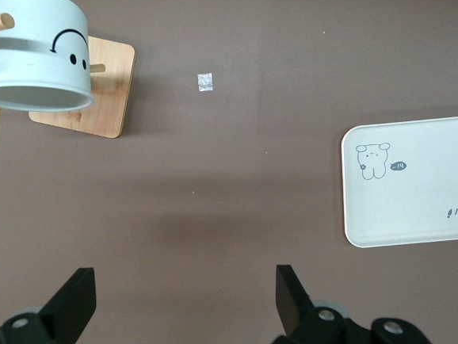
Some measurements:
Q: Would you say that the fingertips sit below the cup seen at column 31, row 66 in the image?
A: yep
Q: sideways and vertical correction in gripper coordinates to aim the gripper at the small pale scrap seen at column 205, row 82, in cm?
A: right by 0.7 cm; up by 15.9 cm
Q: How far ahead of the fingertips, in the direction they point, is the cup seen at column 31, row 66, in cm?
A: 8.6 cm
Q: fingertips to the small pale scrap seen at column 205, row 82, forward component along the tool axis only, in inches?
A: 14.9 in
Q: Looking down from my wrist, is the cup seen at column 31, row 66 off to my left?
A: yep
